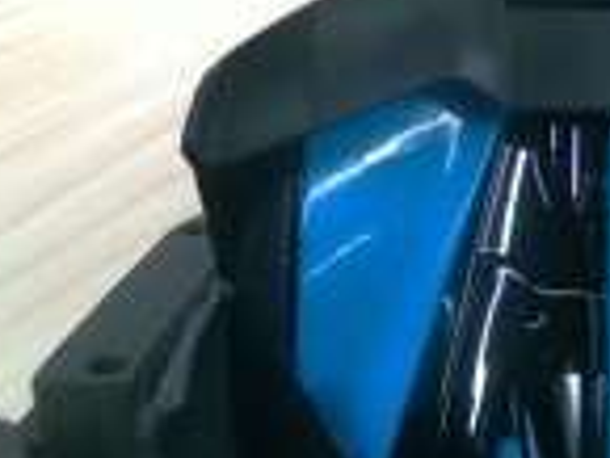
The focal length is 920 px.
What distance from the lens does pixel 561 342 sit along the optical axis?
7.2cm

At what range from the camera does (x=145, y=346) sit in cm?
7.1

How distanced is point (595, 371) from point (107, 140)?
176mm

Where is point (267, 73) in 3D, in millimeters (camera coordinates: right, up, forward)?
(-3, 12, 71)

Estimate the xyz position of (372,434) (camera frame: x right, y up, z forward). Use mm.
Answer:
(6, -16, 74)

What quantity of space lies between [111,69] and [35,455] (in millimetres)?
180

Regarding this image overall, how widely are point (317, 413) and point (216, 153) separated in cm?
2.2

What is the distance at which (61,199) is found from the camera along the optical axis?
224 mm

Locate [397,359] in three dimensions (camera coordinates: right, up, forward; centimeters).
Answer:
(0.8, -1.0, 7.3)

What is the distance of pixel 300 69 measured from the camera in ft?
0.232

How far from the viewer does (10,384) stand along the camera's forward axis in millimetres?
205

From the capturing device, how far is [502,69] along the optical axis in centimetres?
6.7

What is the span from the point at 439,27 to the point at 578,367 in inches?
1.16

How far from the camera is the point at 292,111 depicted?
71 millimetres

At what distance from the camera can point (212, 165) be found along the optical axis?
7.3cm

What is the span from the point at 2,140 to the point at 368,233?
0.584 ft

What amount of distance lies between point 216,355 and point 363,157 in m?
0.021

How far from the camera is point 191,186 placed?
8.77 inches
